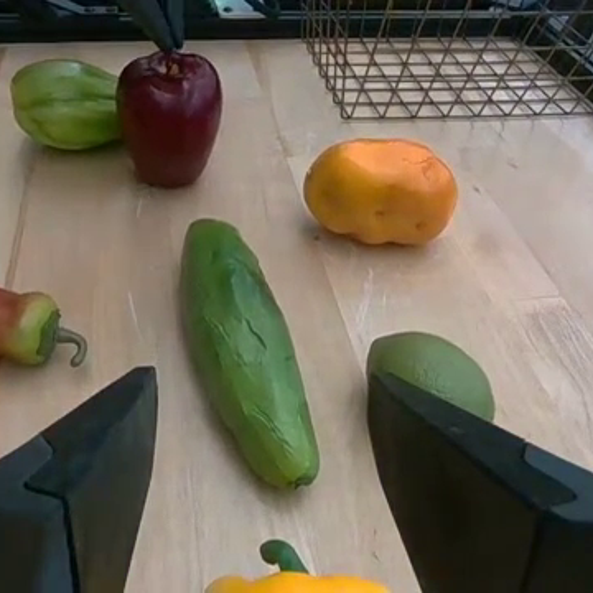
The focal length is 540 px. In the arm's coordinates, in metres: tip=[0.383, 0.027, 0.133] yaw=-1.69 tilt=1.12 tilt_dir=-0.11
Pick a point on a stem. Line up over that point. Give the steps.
Stem: at (279, 554)
Going straight down, the gripper lands at: (255, 564)
Offset right in the picture ≈ 0.008 m
Offset up in the picture ≈ 0.001 m
Picture right, in the arm's axes = (cos(yaw), sin(yaw)) = (cos(-1.69), sin(-1.69)) = (-0.119, -0.993)
Picture up, in the arm's axes = (-sin(yaw), cos(yaw)) = (0.993, -0.119)
Move = offset right × picture right + offset up × picture up = 0.008 × (-0.119, -0.993) + 0.001 × (0.993, -0.119) = (0.000, -0.008) m
Target = tip + move = (0.383, 0.027) + (0.000, -0.008) = (0.383, 0.019) m
Length of the move = √(0.000² + (-0.008)²) = 0.008 m
Lined up before the move (within 0.02 m)? 0.008 < 0.02, so yes
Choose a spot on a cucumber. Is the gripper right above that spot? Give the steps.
Cucumber: at (236, 330)
Going straight down, the gripper lands at: (255, 564)
Offset right in the picture ≈ -0.005 m
Offset up in the picture ≈ 0.098 m
Picture right, in the arm's axes = (cos(yaw), sin(yaw)) = (cos(-1.69), sin(-1.69)) = (-0.119, -0.993)
Picture up, in the arm's axes = (-sin(yaw), cos(yaw)) = (0.993, -0.119)
Move = offset right × picture right + offset up × picture up = -0.005 × (-0.119, -0.993) + 0.098 × (0.993, -0.119) = (0.098, -0.007) m
Target = tip + move = (0.383, 0.027) + (0.098, -0.007) = (0.481, 0.020) m
Length of the move = √(0.098² + (-0.007)²) = 0.098 m
Lined up (within 0.02 m)? 0.098 ≥ 0.02, so no
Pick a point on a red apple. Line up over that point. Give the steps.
Red apple: at (170, 93)
Going straight down, the gripper lands at: (255, 564)
Offset right in the picture ≈ -0.041 m
Offset up in the picture ≈ 0.254 m
Picture right, in the arm's axes = (cos(yaw), sin(yaw)) = (cos(-1.69), sin(-1.69)) = (-0.119, -0.993)
Picture up, in the arm's axes = (-sin(yaw), cos(yaw)) = (0.993, -0.119)
Move = offset right × picture right + offset up × picture up = -0.041 × (-0.119, -0.993) + 0.254 × (0.993, -0.119) = (0.257, 0.010) m
Target = tip + move = (0.383, 0.027) + (0.257, 0.010) = (0.640, 0.037) m
Length of the move = √(0.257² + 0.010²) = 0.257 m
Lined up before the move (within 0.02 m)? 0.257 ≥ 0.02, so no
